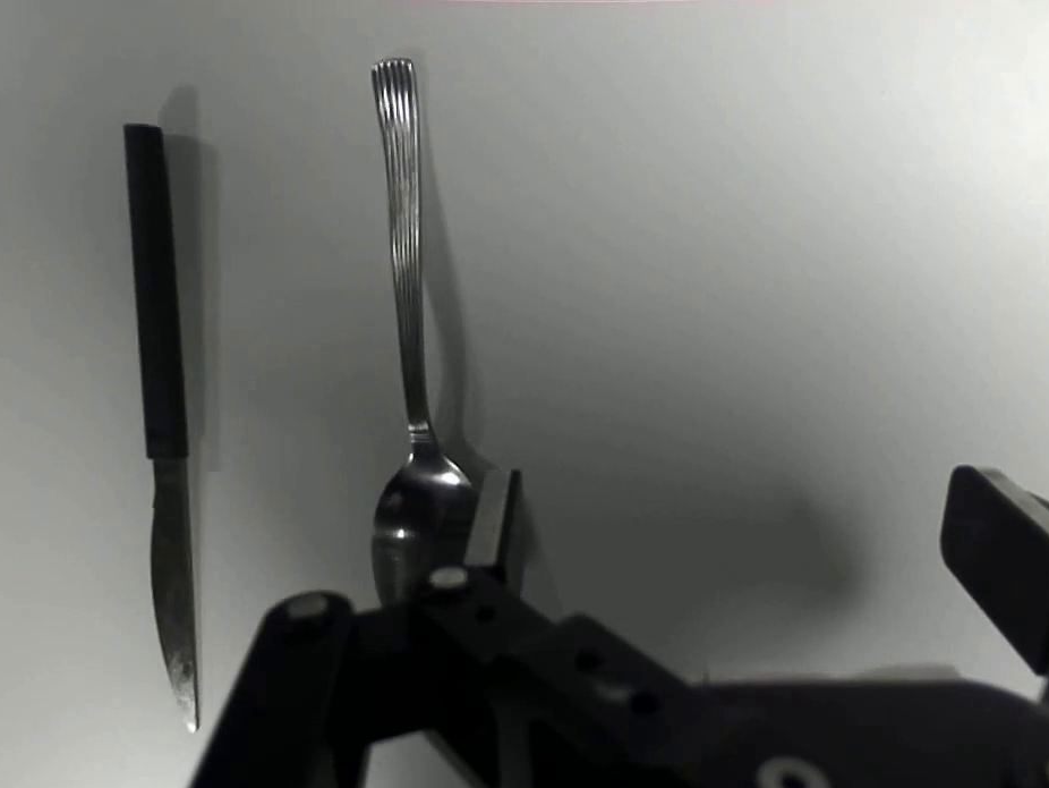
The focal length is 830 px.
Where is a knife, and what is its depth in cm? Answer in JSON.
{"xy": [159, 306], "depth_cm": 27.7}
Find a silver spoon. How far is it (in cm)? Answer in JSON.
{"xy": [407, 248], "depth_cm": 26.0}
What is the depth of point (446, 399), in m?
0.267
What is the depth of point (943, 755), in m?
0.080
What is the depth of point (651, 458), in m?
0.255
